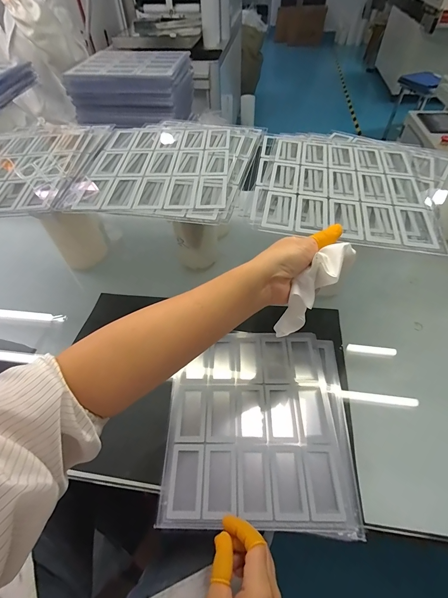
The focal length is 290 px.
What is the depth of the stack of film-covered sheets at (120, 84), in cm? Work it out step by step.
Endpoints: (62, 83), (193, 84)
True size ≈ 34.7 cm
Size in the image = √((193 - 62)² + (84 - 83)²) = 131 px
Distance = focal length · true size / size in the image = 290 · 34.7 / 131 = 76.8 cm
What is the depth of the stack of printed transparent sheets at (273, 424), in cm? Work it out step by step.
Endpoints: (156, 520), (362, 520)
True size ≈ 30.0 cm
Size in the image = 362 - 156 = 206 px
Distance = focal length · true size / size in the image = 290 · 30.0 / 206 = 42.2 cm
